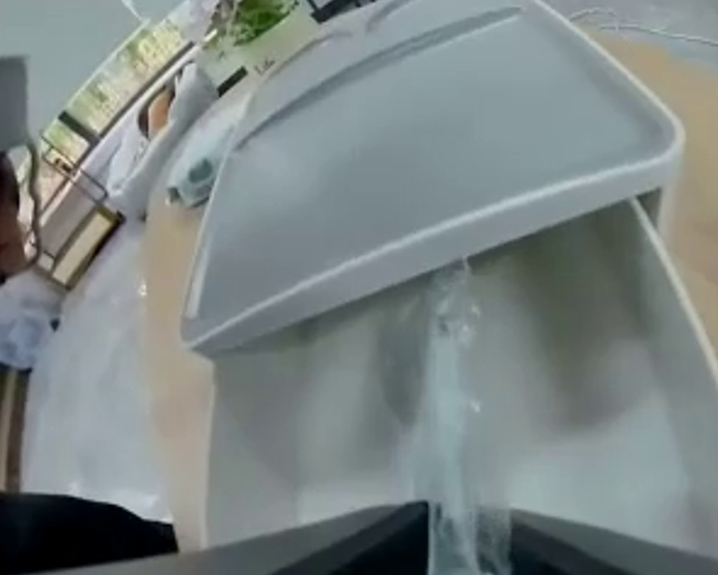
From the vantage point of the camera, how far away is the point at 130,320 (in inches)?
71.84

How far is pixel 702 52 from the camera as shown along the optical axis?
0.681 meters

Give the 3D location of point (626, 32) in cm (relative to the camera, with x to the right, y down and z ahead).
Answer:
(81.0, -88.0, 87.8)

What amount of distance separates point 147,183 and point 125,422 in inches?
53.74

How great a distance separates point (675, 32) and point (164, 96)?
8.361 feet

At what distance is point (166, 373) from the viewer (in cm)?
32.2

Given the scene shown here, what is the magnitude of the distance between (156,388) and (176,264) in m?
0.150

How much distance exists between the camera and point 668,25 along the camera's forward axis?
2.630ft

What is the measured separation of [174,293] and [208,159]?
0.142 meters

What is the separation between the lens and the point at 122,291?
2062mm

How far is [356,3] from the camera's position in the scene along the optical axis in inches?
98.40

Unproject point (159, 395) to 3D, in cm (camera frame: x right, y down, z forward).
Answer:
(-18.2, 9.1, 31.5)

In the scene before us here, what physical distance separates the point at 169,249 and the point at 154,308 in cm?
8.6

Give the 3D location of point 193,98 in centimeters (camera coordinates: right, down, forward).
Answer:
(-100.8, -110.5, 208.4)

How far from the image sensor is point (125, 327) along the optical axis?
71.86 inches

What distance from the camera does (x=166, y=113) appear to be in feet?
6.844

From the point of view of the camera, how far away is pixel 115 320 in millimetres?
1943
